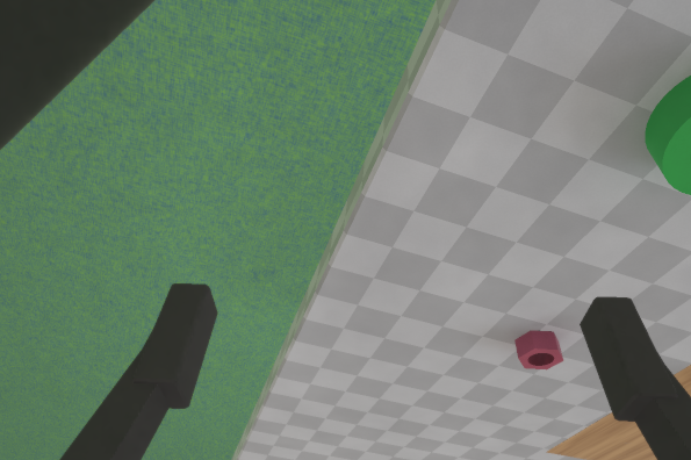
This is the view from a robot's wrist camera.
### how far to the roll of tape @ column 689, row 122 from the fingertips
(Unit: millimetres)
133 mm

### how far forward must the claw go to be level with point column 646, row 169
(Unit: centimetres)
9.8 cm

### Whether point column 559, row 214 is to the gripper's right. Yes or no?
Yes

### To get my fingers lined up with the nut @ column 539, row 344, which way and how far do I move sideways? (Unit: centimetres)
Right: 9.8 cm

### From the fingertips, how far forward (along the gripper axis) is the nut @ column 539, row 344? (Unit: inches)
3.6 in

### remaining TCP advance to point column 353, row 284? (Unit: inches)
4.2 in

